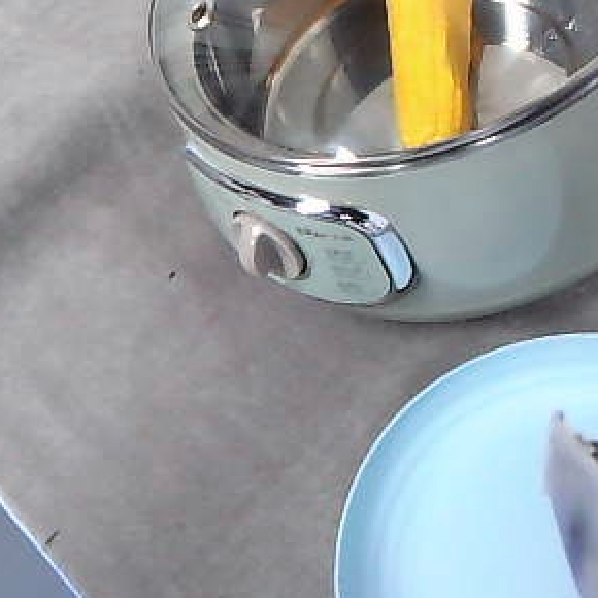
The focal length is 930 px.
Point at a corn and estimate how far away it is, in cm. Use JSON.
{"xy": [432, 29], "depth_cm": 44.6}
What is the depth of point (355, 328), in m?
0.47
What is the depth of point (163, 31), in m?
0.43
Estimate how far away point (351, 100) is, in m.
0.52
